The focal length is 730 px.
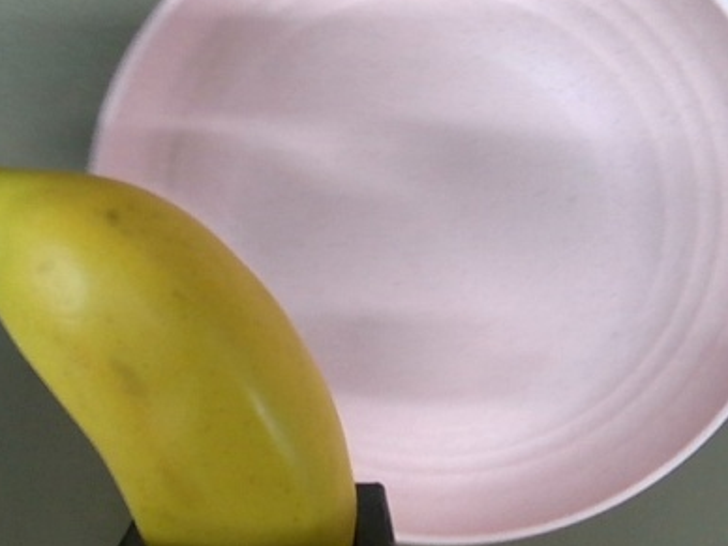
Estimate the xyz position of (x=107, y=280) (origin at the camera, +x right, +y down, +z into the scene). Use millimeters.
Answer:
(-40, 1, 111)

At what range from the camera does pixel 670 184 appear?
210mm

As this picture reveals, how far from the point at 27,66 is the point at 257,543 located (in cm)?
17.7

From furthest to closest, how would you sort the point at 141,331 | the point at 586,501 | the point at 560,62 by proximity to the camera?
the point at 586,501 > the point at 560,62 > the point at 141,331

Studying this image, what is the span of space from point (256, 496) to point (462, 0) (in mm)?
145

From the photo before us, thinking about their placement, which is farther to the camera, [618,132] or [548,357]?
[548,357]

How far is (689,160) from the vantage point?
0.672 ft

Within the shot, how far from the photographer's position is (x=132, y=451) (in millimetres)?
116

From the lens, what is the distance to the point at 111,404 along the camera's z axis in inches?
4.48

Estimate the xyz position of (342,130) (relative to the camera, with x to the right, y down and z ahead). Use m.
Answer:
(-0.007, -0.042, 0.214)

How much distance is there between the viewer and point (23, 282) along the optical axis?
0.374 feet

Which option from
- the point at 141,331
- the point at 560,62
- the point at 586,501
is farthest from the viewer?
the point at 586,501

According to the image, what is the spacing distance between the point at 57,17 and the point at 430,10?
0.12m

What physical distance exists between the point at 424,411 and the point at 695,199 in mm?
104

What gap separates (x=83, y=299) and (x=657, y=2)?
15.8 centimetres

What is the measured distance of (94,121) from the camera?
0.23 m

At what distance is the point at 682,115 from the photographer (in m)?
0.20

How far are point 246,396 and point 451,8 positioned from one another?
13.3cm

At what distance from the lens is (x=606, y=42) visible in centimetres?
19.9

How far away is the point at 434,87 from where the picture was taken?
20.8cm

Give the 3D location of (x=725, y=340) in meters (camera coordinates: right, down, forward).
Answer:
(0.103, 0.019, 0.214)

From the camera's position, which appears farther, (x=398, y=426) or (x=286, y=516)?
(x=398, y=426)

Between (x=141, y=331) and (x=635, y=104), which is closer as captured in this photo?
(x=141, y=331)
